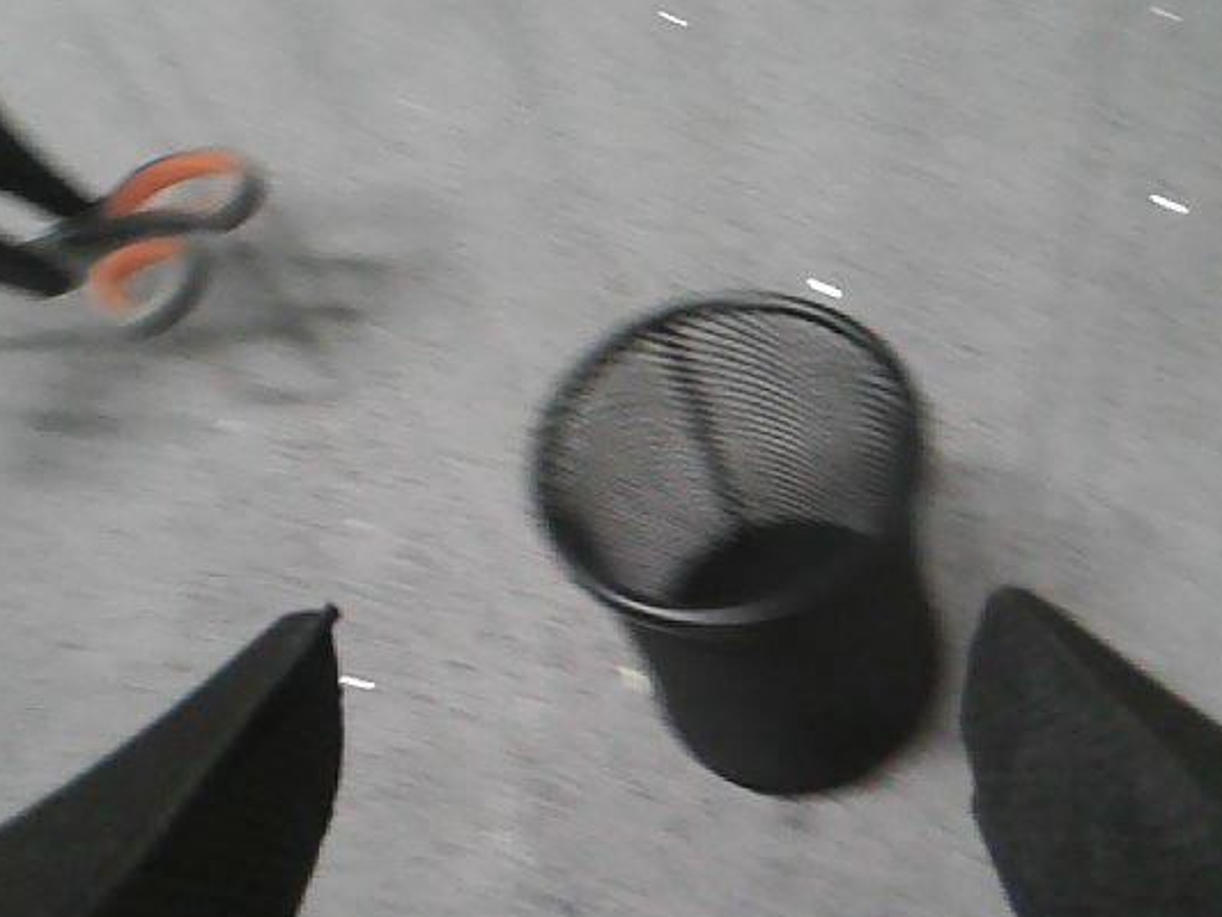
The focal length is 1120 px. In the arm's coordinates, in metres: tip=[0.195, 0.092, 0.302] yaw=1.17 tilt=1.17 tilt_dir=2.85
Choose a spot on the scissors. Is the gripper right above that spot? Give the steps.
Scissors: at (134, 242)
Going straight down, the gripper lands: below the picture
Error right in the picture ≈ -0.208 m
Error up in the picture ≈ 0.258 m
Picture right, in the arm's axes = (cos(yaw), sin(yaw)) = (cos(1.17), sin(1.17)) = (0.390, 0.921)
Picture up, in the arm's axes = (-sin(yaw), cos(yaw)) = (-0.921, 0.390)
Move = error right × picture right + error up × picture up = -0.208 × (0.390, 0.921) + 0.258 × (-0.921, 0.390) = (-0.319, -0.091) m
Target = tip + move = (0.195, 0.092) + (-0.319, -0.091) = (-0.124, 0.001) m
Length of the move = √((-0.319)² + (-0.091)²) = 0.332 m
Lined up (within 0.02 m)? 0.332 ≥ 0.02, so no
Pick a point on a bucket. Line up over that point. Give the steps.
Bucket: at (743, 529)
Going straight down, the gripper lands: below the picture
Error right in the picture ≈ -0.017 m
Error up in the picture ≈ 0.140 m
Picture right, in the arm's axes = (cos(yaw), sin(yaw)) = (cos(1.17), sin(1.17)) = (0.390, 0.921)
Picture up, in the arm's axes = (-sin(yaw), cos(yaw)) = (-0.921, 0.390)
Move = error right × picture right + error up × picture up = -0.017 × (0.390, 0.921) + 0.140 × (-0.921, 0.390) = (-0.136, 0.039) m
Target = tip + move = (0.195, 0.092) + (-0.136, 0.039) = (0.059, 0.131) m
Length of the move = √((-0.136)² + 0.039²) = 0.141 m
Already lined up (within 0.02 m)? 0.141 ≥ 0.02, so no
